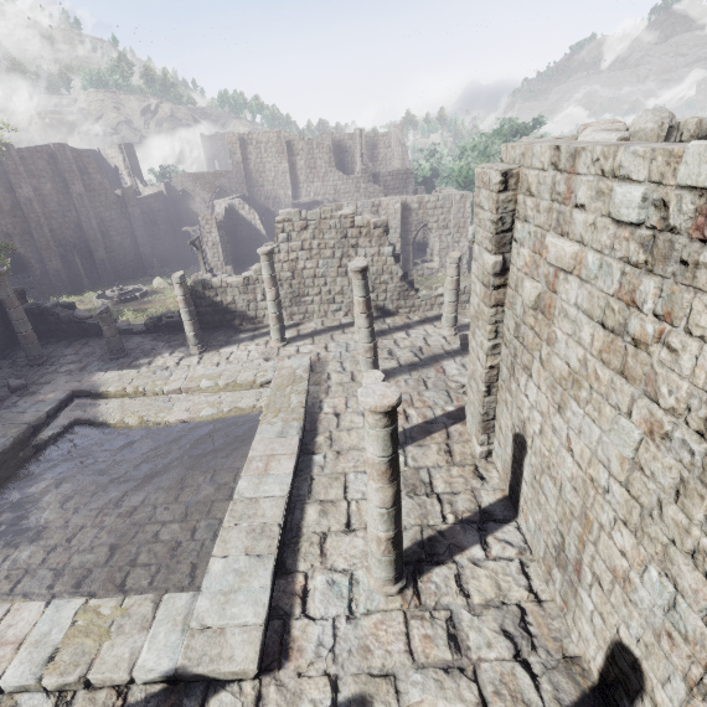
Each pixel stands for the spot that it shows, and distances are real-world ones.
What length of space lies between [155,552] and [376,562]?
4.85 metres

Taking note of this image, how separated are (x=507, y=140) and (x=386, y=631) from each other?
4997 cm

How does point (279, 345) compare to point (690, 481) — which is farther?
point (279, 345)

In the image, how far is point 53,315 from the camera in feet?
60.3

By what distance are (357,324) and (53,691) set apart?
9.97 metres

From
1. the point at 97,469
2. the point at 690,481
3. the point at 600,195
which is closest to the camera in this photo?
the point at 690,481

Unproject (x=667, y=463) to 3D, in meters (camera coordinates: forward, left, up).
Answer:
(4.12, -3.23, -1.13)

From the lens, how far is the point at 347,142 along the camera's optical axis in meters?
52.1

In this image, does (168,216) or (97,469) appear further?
(168,216)

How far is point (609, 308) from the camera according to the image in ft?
15.9

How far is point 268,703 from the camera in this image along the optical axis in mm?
5617

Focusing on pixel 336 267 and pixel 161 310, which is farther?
pixel 161 310

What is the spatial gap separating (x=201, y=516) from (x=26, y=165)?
3837 centimetres

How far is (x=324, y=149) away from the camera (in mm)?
44044

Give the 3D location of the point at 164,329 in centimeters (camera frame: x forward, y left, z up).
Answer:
(1883, 904, 115)

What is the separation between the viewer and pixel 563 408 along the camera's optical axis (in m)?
6.05

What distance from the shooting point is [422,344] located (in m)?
15.8

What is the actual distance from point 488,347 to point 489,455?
308 cm

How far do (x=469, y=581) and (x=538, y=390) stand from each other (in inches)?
144

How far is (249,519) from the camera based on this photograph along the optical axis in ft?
26.8

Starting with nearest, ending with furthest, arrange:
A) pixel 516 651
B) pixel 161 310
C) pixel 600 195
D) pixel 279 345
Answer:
pixel 600 195 → pixel 516 651 → pixel 279 345 → pixel 161 310

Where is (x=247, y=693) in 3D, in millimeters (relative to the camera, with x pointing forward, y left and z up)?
(5738, 1550, -4967)

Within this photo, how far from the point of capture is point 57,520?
30.1ft
